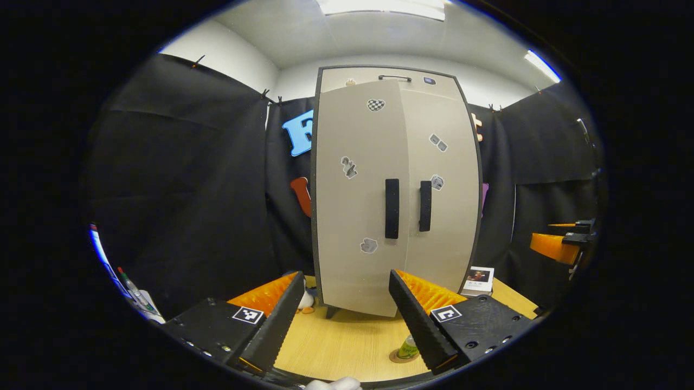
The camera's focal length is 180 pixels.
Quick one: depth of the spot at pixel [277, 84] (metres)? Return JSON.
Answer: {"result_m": 1.447}
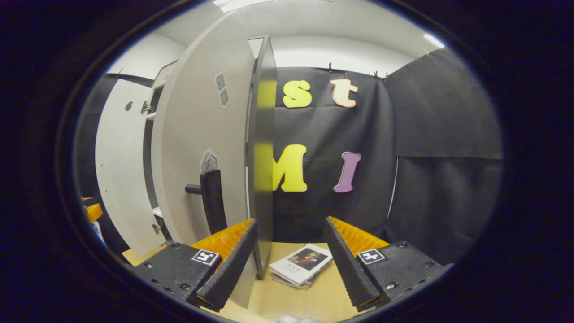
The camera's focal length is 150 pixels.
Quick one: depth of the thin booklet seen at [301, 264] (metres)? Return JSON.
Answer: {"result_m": 0.493}
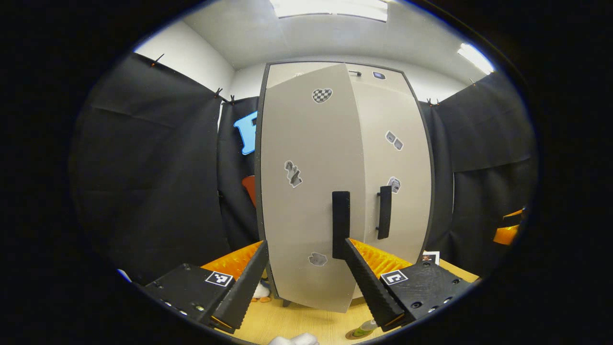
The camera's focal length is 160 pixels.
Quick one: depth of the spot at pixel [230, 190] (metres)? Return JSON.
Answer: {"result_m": 1.010}
